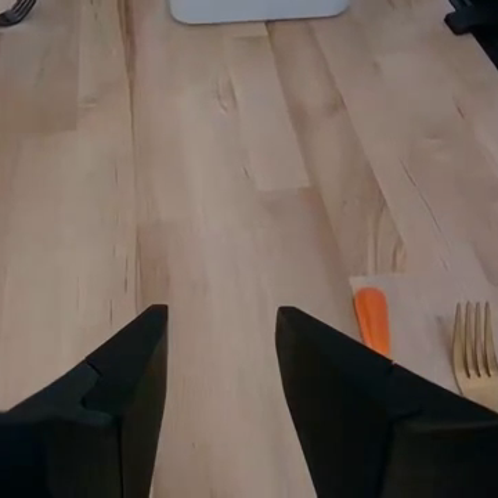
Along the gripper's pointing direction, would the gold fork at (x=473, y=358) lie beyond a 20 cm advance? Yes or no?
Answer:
no
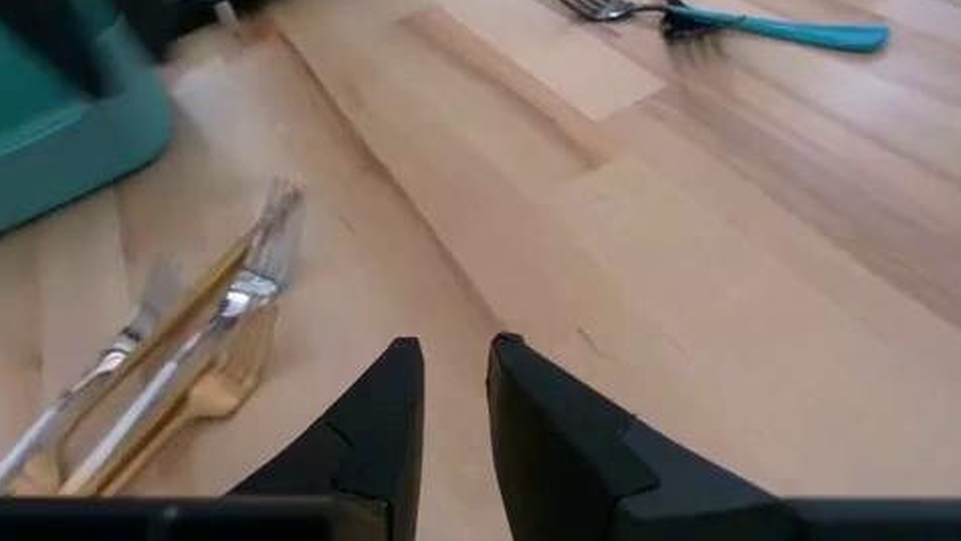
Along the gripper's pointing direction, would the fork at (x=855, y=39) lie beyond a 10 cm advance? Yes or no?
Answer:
yes
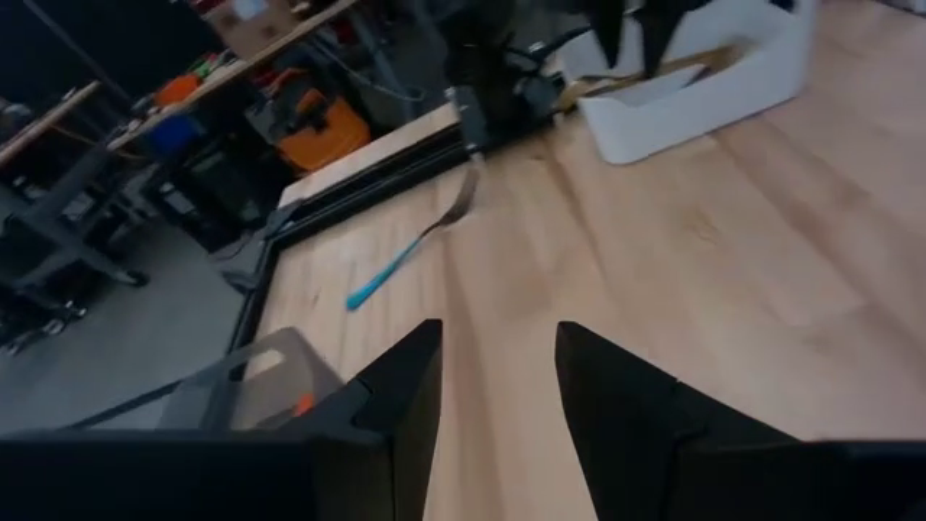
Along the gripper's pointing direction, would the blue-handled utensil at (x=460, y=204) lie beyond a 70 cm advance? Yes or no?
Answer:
no
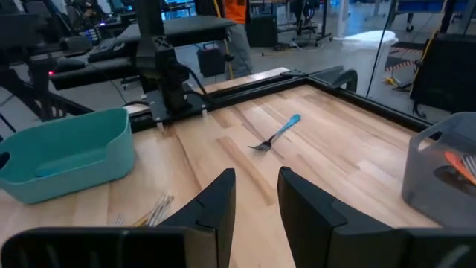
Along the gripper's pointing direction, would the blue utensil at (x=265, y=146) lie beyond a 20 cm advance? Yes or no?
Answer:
yes
